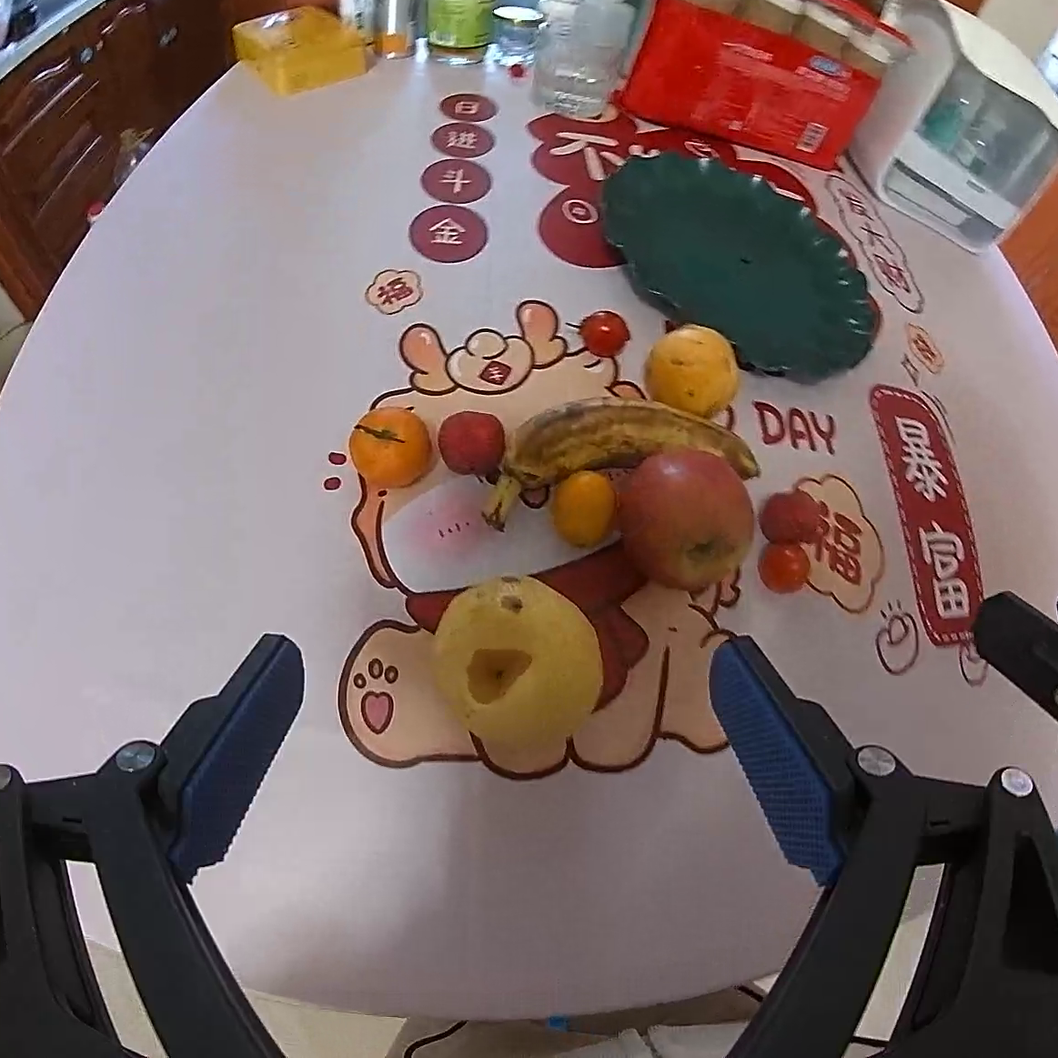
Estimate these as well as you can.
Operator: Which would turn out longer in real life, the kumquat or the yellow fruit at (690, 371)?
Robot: the yellow fruit
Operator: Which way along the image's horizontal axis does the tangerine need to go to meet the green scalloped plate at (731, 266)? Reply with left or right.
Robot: right
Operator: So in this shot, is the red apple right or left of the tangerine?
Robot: right
